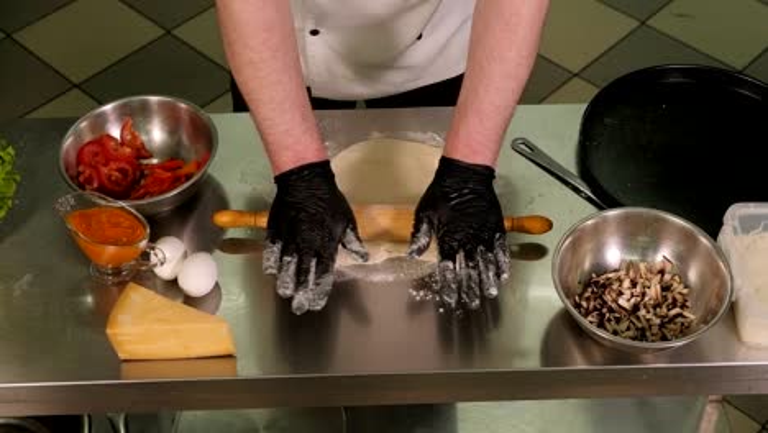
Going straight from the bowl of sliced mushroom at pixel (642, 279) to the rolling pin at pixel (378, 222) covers 0.33 m.
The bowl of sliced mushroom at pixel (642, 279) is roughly 0.22 m across.
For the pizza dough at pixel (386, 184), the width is 0.17 m.
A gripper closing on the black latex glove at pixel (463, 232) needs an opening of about 0.11 m.
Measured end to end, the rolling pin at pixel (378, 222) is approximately 0.42 m.
